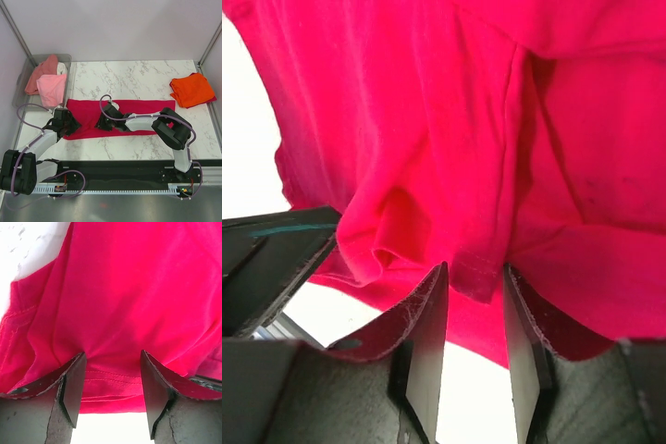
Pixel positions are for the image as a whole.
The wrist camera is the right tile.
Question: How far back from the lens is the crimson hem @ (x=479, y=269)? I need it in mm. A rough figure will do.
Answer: 143

